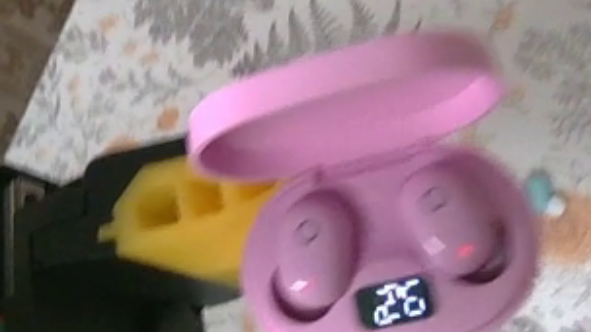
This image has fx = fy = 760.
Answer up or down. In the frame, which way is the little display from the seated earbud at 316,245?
Down
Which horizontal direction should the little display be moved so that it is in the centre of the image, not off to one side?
Left
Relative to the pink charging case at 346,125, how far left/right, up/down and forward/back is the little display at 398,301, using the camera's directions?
0.9 centimeters to the right / 3.3 centimeters down / 0.9 centimeters back
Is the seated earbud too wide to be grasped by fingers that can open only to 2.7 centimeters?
No
